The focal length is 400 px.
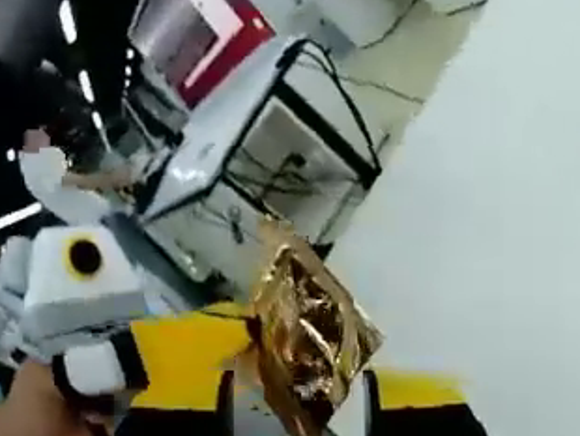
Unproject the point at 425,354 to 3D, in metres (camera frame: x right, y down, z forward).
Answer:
(0.104, 0.106, 0.280)

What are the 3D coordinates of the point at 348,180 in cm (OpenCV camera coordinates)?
(32.7, -20.7, 218.0)

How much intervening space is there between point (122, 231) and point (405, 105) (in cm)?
186.9

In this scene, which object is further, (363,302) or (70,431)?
(363,302)

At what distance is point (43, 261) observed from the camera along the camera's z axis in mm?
203

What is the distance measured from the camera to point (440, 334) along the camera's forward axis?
0.925 feet

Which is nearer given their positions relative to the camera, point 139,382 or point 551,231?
point 139,382

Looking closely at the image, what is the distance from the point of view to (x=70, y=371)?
158 mm

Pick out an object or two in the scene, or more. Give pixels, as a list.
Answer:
- gold packet (307, 334)

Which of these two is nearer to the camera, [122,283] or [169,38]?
[122,283]

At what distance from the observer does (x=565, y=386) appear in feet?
0.580

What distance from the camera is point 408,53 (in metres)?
2.831

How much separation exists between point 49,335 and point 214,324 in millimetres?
125

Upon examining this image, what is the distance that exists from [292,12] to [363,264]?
4.317 m

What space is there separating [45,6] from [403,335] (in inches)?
28.86

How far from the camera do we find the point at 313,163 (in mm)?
2226

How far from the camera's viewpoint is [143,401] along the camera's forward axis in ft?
0.273

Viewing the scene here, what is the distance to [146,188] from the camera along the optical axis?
67.8cm
